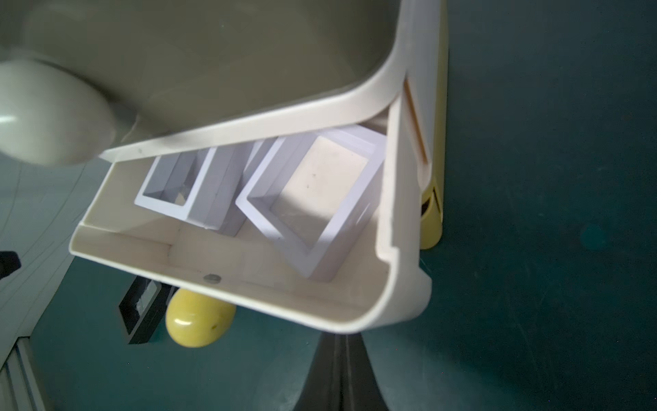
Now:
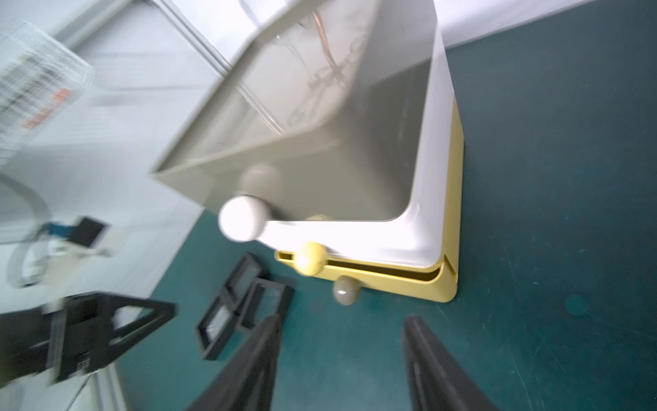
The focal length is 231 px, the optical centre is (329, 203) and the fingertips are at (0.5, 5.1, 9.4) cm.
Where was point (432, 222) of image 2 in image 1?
[422, 128]
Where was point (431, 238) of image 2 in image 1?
[420, 155]
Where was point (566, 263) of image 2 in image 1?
[579, 187]
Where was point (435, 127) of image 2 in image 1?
out of view
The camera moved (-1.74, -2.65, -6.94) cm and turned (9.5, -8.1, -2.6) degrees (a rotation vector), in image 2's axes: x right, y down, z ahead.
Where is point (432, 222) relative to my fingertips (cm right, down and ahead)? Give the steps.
Same point in image 1: (422, 128)
Lens distortion: small
With the camera's turn undone = (422, 128) rotated by (-9.5, 8.1, 2.6) degrees = (461, 170)
Shift in y = 170 - 222 = -52 px
Pixels from centre = 170 - 203 = -33 px
Depth = (focal length · move down - pixels from centre · move ahead) / shift = (231 · (-2.65) - (-33) · (-6.94)) / (-52) = (-612.15 - 229.02) / (-52) = -841.17 / (-52) = 16.2 cm
Right of the camera = (x - centre x) · depth / focal length = (432 - 329) · 16.2 / 231 = 7.2 cm
Down from the camera = (y - centre y) · depth / focal length = (222 - 203) · 16.2 / 231 = 1.3 cm
Offset = (right, down, depth) - fingertips = (7.2, 1.3, 16.2) - (0.5, 5.1, 9.4) = (6.7, -3.8, 6.8) cm
Between the fingers? no
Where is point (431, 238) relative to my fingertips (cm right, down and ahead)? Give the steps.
Same point in image 1: (420, 155)
Lens distortion: small, but non-square pixels can throw off triangulation
Depth by eye ≈ 15.3 cm
Right of the camera = (x - centre x) · depth / focal length = (431 - 329) · 15.3 / 231 = 6.8 cm
Down from the camera = (y - centre y) · depth / focal length = (238 - 203) · 15.3 / 231 = 2.3 cm
Offset = (right, down, depth) - fingertips = (6.8, 2.3, 15.3) - (0.5, 5.1, 9.4) = (6.3, -2.8, 5.9) cm
Between the fingers? no
